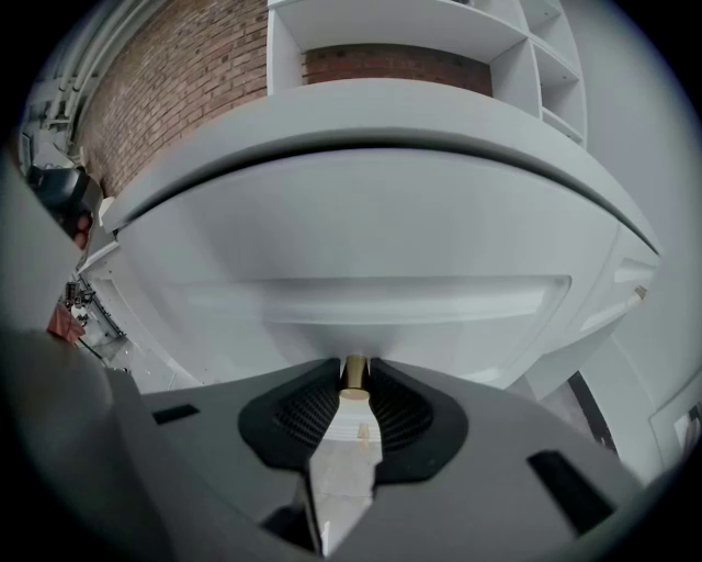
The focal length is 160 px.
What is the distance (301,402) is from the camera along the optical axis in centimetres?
6.7

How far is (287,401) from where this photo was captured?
58 millimetres

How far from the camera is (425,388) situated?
0.221 feet

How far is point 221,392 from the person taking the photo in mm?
51

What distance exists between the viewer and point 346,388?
0.316 ft
